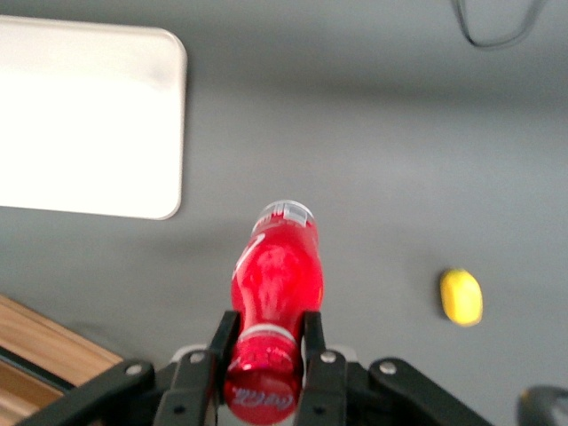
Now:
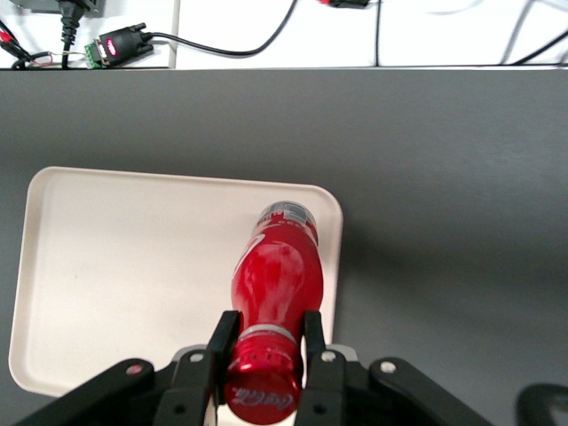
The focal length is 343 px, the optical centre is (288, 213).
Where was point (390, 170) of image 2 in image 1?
[212, 20]
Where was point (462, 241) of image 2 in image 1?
[261, 71]
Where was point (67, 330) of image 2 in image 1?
out of view
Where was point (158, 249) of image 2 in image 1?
[42, 83]
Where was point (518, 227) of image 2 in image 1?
[296, 61]
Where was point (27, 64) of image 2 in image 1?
out of view
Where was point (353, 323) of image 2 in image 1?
[191, 131]
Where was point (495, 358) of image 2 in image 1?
[282, 149]
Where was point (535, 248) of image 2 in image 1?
[306, 75]
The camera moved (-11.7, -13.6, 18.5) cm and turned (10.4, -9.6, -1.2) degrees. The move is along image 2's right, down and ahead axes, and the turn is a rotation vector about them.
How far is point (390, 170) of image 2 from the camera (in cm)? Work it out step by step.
In image 1: (212, 20)
Lens distortion: small
Corrected for the turn = (212, 20) rotated by (-10.4, 9.6, 1.2) degrees = (277, 97)
Parallax in x = 277 - 390 = -113 px
Pixels from centre = 277 - 288 = -11 px
Depth = (focal length × move right - pixels from centre × move ahead) / parallax = (343 × (-11.7) - (-11) × 18.5) / (-113) = (-4013.1 - (-203.5)) / (-113) = -3809.6 / (-113) = 33.7 cm
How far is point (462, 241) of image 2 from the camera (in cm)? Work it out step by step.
In image 1: (261, 71)
Lens distortion: small
Corrected for the turn = (261, 71) rotated by (-10.4, 9.6, 1.2) degrees = (321, 140)
Parallax in x = 321 - 462 = -141 px
Pixels from centre = 321 - 288 = 33 px
Depth = (focal length × move right - pixels from centre × move ahead) / parallax = (343 × (-11.7) - 33 × 18.5) / (-141) = (-4013.1 - 610.5) / (-141) = -4623.6 / (-141) = 32.8 cm
